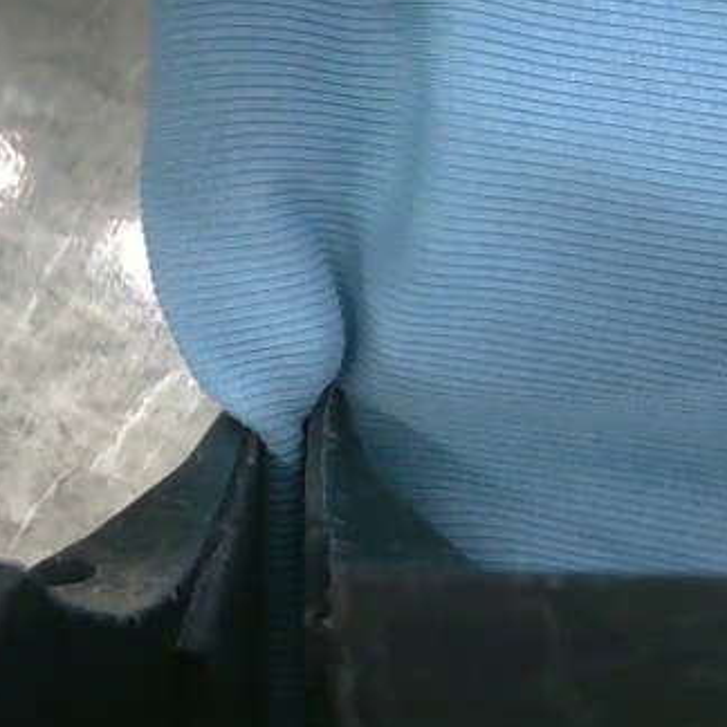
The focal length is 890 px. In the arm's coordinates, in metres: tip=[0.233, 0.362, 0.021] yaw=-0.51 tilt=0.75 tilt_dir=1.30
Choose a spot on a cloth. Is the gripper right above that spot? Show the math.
Cloth: pixel (611, 158)
Where the gripper would land: (305, 395)
Error right in the image ≈ 0.049 m
Error up in the image ≈ 0.041 m
Image right, in the arm's axes = (cos(yaw), sin(yaw)) = (cos(-0.51), sin(-0.51)) = (0.873, -0.488)
Image up, in the arm's axes = (-sin(yaw), cos(yaw)) = (0.488, 0.873)
Move = error right × image right + error up × image up = 0.049 × (0.873, -0.488) + 0.041 × (0.488, 0.873) = (0.063, 0.012) m
New position = tip + move = (0.233, 0.362) + (0.063, 0.012) = (0.296, 0.374) m
Distance to move = √(0.063² + 0.012²) = 0.064 m
Lined up (within 0.02 m)? 0.064 ≥ 0.02, so no
